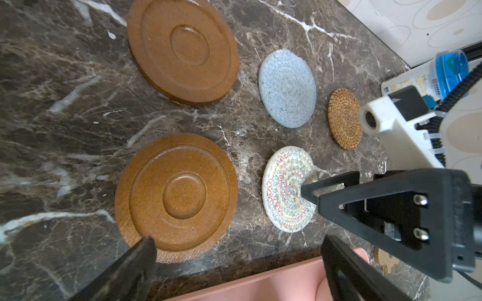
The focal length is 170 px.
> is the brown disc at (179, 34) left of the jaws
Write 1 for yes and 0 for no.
1
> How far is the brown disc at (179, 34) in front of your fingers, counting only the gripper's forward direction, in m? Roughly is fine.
0.14 meters in the pointing direction.
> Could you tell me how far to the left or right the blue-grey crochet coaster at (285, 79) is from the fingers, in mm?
It comes to 65 millimeters right.
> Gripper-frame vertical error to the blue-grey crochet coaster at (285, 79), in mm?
The TCP, moving up or down in gripper coordinates to center on the blue-grey crochet coaster at (285, 79), needs to go 64 millimeters up.
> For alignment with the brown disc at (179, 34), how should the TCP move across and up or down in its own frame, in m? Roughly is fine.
The in-plane displacement from the gripper axis to the brown disc at (179, 34) amounts to 0.06 meters left and 0.11 meters up.
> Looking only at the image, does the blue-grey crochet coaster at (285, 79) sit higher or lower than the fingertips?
In the image, the blue-grey crochet coaster at (285, 79) appears higher than the fingertips.
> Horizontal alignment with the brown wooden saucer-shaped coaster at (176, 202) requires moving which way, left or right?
It's left for the brown wooden saucer-shaped coaster at (176, 202).
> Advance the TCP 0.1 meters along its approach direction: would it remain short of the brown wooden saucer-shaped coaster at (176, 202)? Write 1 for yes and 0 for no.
0
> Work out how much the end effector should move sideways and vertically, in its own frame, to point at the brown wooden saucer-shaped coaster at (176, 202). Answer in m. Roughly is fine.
To center the brown wooden saucer-shaped coaster at (176, 202) on the tool axis, the gripper moves 0.06 meters left and 0.02 meters down.
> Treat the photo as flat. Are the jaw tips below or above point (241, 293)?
The jaw tips appear above point (241, 293) in the photo.
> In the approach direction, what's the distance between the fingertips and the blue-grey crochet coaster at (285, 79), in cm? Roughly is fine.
About 19 centimeters along the axis.
